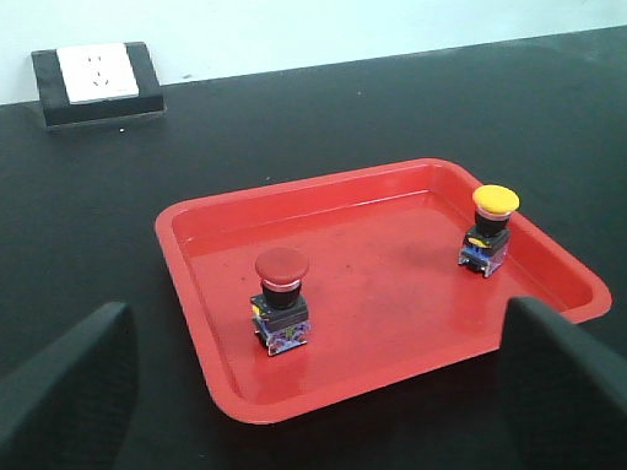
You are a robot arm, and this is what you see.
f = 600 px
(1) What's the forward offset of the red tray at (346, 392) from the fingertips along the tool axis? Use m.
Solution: 0.216m
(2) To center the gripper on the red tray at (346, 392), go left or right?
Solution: right
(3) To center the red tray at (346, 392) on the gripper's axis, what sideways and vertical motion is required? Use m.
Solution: right 0.017m, down 0.196m
